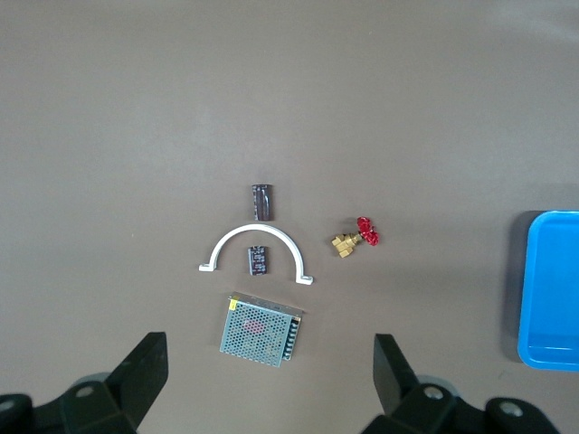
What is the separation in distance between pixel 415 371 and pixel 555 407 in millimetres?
248

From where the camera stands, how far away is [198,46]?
596 mm

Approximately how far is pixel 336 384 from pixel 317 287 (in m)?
0.187

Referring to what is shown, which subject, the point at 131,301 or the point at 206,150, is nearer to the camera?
the point at 206,150

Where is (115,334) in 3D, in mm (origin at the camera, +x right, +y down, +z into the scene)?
(-340, 219, 668)

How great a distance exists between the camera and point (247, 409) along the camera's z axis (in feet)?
2.168

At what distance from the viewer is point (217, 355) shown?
2.147ft

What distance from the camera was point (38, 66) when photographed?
623mm

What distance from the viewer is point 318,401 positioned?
0.647 metres

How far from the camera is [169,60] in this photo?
1.979 ft

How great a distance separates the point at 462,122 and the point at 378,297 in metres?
0.327

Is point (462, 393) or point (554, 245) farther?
point (462, 393)

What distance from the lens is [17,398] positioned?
0.101 m

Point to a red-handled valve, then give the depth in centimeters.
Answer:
(359, 237), 58.3 centimeters

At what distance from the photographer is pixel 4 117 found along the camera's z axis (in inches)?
25.14

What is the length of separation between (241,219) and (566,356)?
596 mm

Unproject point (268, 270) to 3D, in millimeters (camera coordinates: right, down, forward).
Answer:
(-43, 89, 628)

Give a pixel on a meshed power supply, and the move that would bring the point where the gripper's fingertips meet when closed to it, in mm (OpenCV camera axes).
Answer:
(260, 330), offset (-45, 127, 441)
